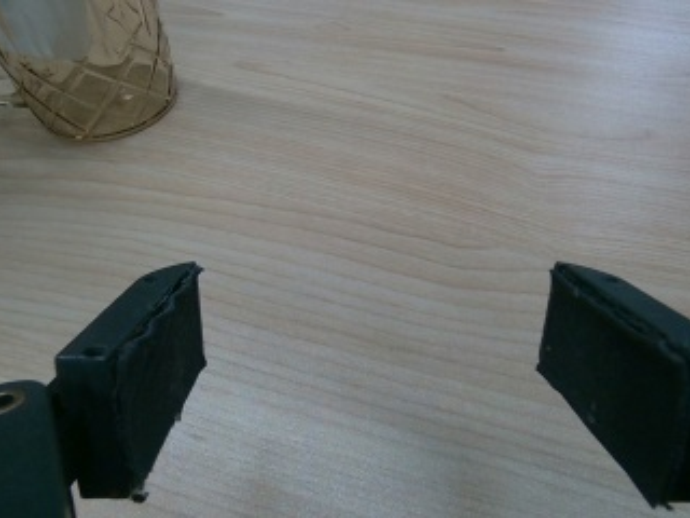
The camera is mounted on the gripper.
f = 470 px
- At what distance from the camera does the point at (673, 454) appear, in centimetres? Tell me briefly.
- The depth of the point at (673, 454) is 6.5 centimetres.
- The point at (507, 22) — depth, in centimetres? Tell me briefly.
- The point at (507, 22) appears at a camera distance of 28.8 centimetres.
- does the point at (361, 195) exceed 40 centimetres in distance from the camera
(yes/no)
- no
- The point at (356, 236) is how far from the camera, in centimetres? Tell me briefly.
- The point at (356, 236) has a depth from the camera of 17.9 centimetres.
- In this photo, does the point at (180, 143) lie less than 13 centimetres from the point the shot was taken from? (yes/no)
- no
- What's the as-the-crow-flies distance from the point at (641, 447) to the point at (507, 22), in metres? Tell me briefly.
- The real-world distance between the point at (641, 447) and the point at (507, 22) is approximately 0.283 metres.
